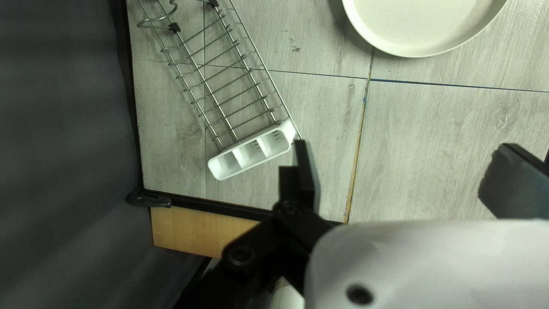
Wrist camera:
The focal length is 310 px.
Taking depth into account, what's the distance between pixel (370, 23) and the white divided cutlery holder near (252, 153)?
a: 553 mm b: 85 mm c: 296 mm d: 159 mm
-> c
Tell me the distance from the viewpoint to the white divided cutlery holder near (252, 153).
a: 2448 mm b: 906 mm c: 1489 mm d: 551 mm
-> d
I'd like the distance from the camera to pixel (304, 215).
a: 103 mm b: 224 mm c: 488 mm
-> a
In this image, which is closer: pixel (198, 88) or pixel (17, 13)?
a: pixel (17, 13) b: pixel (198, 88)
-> a
